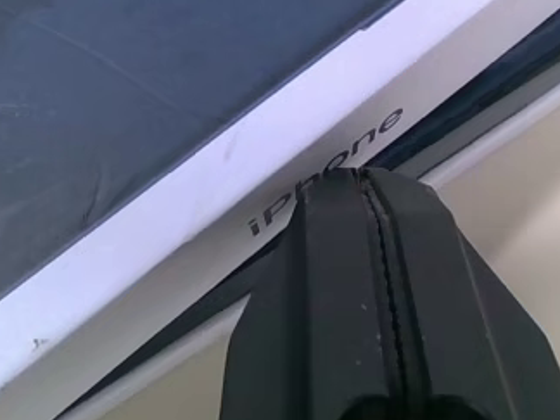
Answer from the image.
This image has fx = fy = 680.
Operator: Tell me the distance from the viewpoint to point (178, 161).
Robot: It's about 3.4 inches away.
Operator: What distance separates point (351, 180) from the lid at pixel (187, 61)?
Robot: My estimate is 1.1 inches.
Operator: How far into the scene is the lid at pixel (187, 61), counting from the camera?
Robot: 3.6 inches, roughly.
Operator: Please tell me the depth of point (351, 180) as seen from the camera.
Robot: Close to 3.3 inches.
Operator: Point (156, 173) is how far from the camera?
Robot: Looks like 3.4 inches.
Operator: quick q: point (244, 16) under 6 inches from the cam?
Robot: Yep
